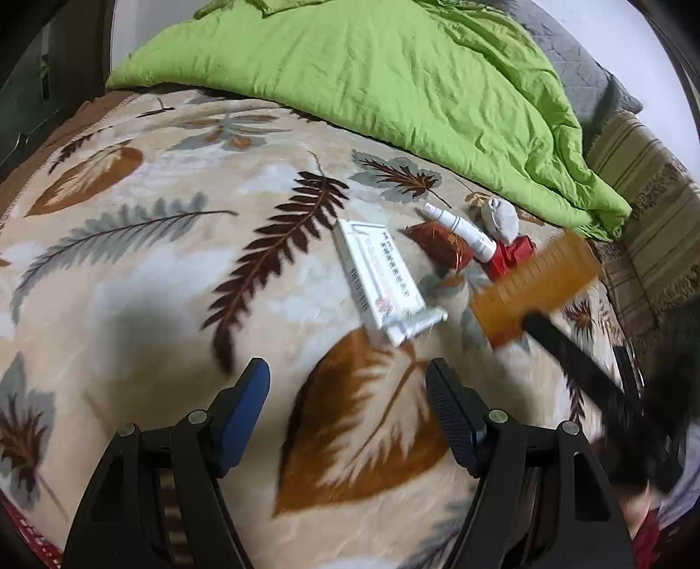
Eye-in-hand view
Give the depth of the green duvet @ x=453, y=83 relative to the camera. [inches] Close to 15.0 in.
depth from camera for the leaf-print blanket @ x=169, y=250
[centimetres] Looks like 17.2 cm.
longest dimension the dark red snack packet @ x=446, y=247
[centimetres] close to 6.2 cm
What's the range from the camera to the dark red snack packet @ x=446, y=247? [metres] It's 0.253 m away.
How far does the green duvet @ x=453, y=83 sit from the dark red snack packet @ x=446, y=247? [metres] They're about 0.400 m apart.
